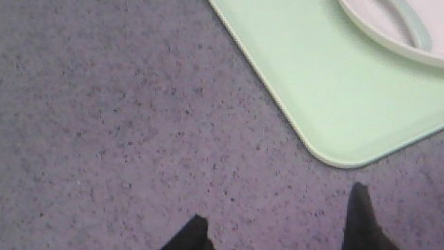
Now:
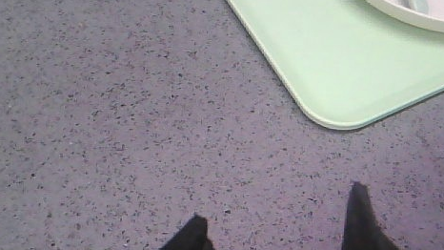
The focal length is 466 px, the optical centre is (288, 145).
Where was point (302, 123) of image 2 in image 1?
[307, 160]
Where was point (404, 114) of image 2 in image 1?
[408, 150]
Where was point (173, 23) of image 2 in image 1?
[181, 59]
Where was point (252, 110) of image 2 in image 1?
[258, 147]
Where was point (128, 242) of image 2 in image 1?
out of view
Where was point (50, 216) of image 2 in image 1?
out of view
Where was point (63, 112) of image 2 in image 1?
[72, 150]
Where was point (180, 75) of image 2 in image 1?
[186, 112]
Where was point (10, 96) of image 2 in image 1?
[21, 135]
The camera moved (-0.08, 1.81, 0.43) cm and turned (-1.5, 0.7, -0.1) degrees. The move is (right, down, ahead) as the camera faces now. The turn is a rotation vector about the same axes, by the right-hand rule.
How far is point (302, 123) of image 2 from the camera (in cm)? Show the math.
Same point in image 1: (307, 160)
Lens distortion: small
Without the rotation = (307, 160) rotated by (1.5, -0.7, 0.1) degrees = (301, 148)
Disparity in y = 148 - 123 = 25 px
Pixels from centre = 148 - 145 = 3 px
Depth = (focal length * move down - pixels from centre * move ahead) / disparity = (466 * 1.81 - 3 * 0.43) / 25 = (843.46 - 1.29) / 25 = 842.17 / 25 = 33.7 cm
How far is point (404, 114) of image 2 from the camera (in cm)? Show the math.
Same point in image 1: (408, 150)
Lens distortion: small
Without the rotation = (408, 150) rotated by (1.5, -0.7, 0.1) degrees = (402, 138)
Disparity in y = 138 - 114 = 24 px
Pixels from centre = 138 - 145 = -7 px
Depth = (focal length * move down - pixels from centre * move ahead) / disparity = (466 * 1.81 - (-7) * 0.43) / 24 = (843.46 - (-3.01)) / 24 = 846.47 / 24 = 35.3 cm
